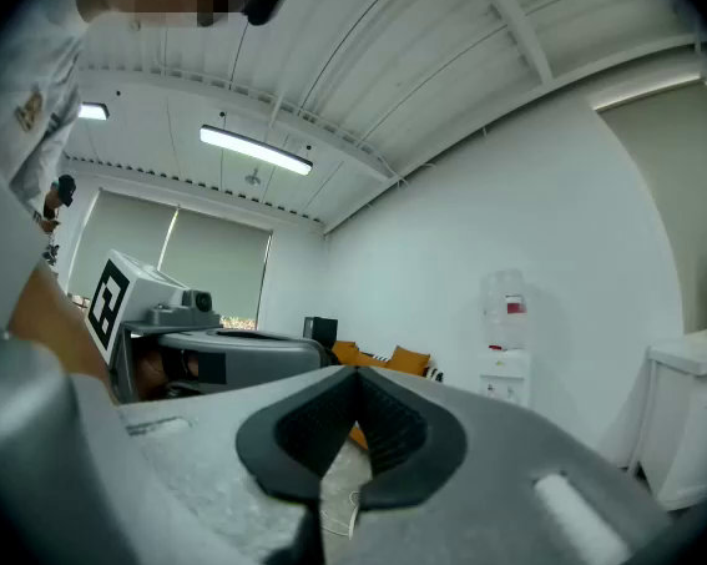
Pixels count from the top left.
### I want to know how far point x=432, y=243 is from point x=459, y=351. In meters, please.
1.01 m.

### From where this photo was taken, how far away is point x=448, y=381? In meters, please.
1.35 m.

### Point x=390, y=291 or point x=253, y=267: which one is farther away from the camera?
Point x=253, y=267.

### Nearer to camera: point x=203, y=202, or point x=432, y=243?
Point x=432, y=243.

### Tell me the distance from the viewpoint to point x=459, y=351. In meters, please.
1.33 m.

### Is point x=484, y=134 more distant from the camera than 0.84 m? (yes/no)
Yes.

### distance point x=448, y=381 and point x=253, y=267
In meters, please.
3.24 m.

